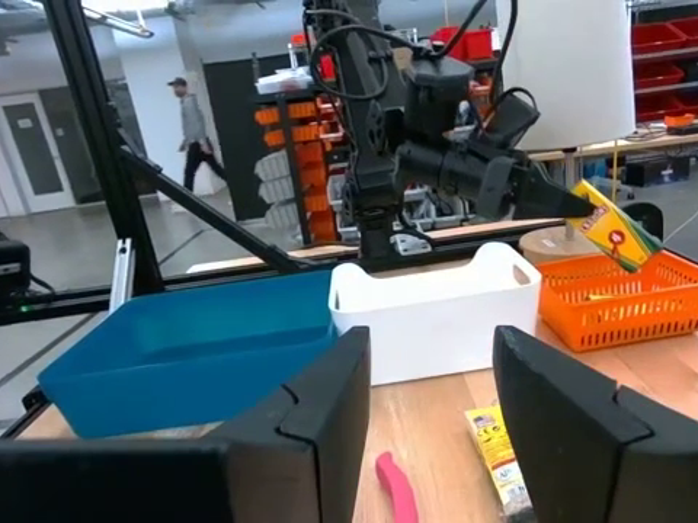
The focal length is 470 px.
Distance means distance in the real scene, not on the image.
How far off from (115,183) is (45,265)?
317.8cm

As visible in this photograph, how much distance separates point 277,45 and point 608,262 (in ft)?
13.90

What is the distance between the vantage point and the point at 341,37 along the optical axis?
0.62 metres

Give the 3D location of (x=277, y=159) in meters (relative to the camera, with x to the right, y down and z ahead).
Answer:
(-0.397, -0.576, 2.687)

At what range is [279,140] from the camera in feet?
8.41

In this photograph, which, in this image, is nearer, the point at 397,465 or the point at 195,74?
the point at 397,465

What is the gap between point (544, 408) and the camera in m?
0.08

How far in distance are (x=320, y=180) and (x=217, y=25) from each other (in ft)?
8.01

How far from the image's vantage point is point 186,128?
4172 millimetres

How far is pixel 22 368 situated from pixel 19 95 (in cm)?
282.5

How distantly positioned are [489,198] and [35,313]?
714 mm

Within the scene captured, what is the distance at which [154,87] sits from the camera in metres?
4.36

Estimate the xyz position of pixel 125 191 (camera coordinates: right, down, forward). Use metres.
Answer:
(-0.314, -0.100, 0.692)

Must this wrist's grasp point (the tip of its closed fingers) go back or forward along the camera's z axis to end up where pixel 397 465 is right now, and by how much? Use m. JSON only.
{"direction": "forward", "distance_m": 0.227}

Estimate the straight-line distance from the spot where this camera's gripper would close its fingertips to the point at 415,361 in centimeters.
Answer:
32.7

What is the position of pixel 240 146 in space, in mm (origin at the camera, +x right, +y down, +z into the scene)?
(-842, -911, 3784)

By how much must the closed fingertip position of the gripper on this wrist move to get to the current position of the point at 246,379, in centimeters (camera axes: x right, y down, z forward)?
(-10.5, 8.1, 29.5)

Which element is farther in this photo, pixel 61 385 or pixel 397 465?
pixel 61 385

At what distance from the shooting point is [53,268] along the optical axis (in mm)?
3247

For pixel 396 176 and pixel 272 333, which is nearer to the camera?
pixel 396 176

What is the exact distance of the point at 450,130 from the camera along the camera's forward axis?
1.558 feet

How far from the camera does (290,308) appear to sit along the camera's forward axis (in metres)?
0.57

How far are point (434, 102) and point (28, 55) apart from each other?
485.1 centimetres

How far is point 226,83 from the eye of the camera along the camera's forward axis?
364.6cm

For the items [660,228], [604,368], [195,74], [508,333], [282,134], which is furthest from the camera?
[195,74]

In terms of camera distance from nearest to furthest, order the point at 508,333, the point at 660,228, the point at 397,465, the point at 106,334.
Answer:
1. the point at 508,333
2. the point at 397,465
3. the point at 106,334
4. the point at 660,228

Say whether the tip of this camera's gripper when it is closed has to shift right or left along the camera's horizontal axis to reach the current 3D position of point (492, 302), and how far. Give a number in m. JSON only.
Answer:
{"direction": "right", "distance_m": 0.106}
